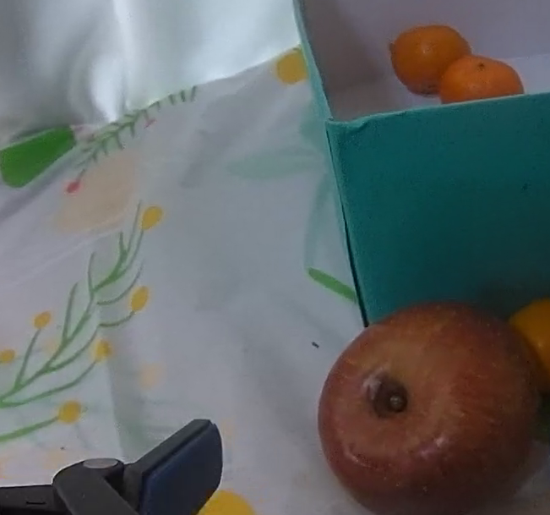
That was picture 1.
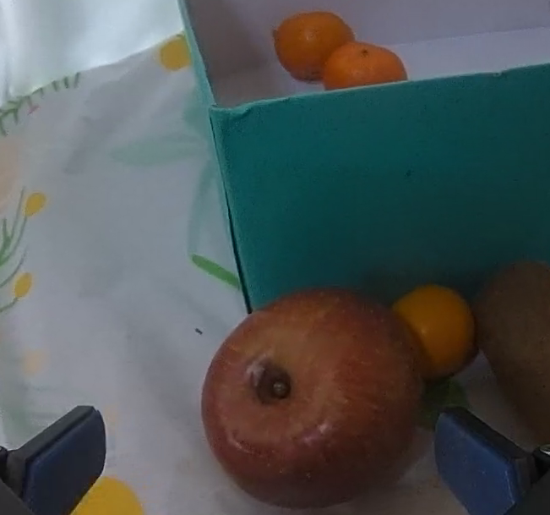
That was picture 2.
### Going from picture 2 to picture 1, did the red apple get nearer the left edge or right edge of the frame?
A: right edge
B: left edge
A

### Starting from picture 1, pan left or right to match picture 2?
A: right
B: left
A

